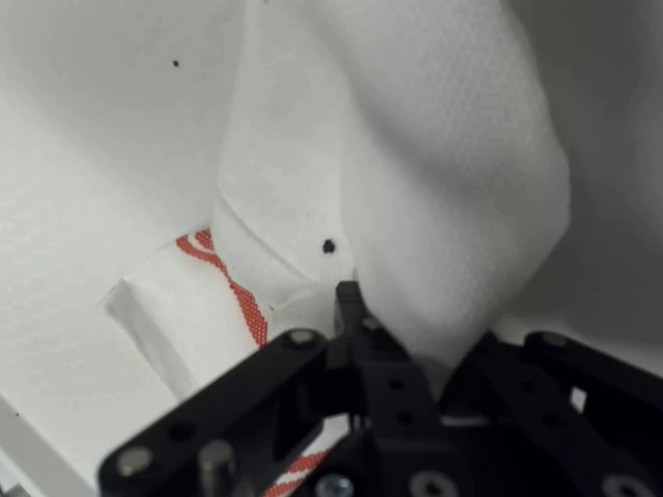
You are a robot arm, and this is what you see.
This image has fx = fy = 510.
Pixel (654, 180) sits 13.6 centimeters from the camera.
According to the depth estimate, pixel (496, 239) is 11.8 centimeters from the camera.
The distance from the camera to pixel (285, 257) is 18.2 centimeters.
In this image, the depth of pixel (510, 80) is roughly 11.1 centimeters.
